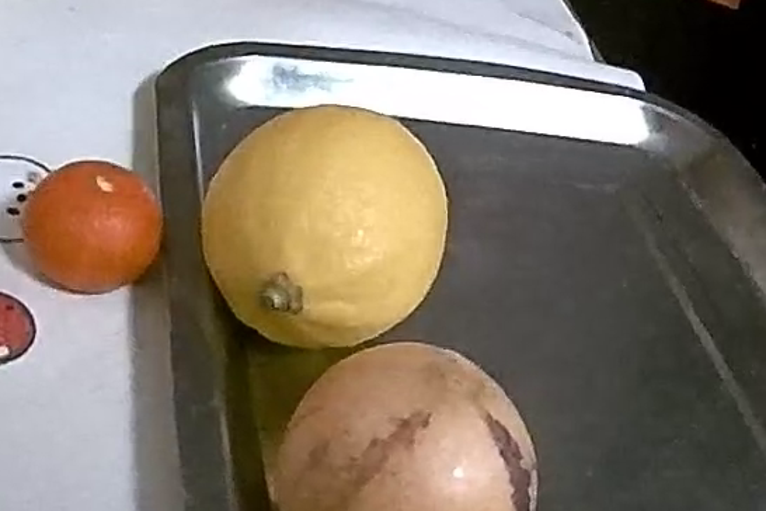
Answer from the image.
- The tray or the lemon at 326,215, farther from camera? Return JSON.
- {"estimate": "tray"}
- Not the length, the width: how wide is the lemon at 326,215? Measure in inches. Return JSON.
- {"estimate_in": 2.1}
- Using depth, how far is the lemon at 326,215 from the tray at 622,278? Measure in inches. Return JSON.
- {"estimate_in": 4.8}
